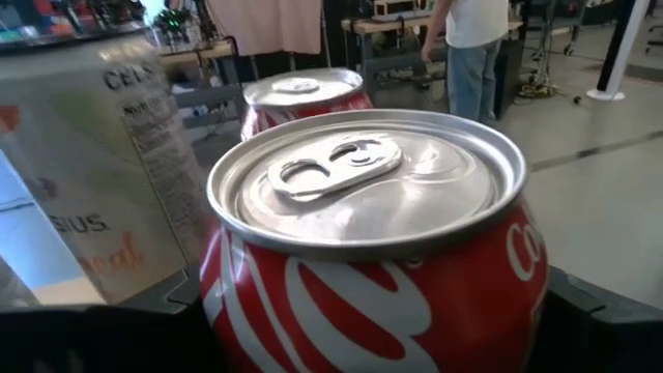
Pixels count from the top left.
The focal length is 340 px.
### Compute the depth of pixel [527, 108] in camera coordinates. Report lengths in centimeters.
321.8

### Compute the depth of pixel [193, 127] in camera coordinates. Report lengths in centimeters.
305.4

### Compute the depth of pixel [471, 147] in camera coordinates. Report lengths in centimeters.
7.7

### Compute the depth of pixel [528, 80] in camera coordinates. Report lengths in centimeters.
362.8

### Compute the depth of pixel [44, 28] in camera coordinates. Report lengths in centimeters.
262.3

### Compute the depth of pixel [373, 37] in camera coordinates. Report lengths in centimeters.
312.4

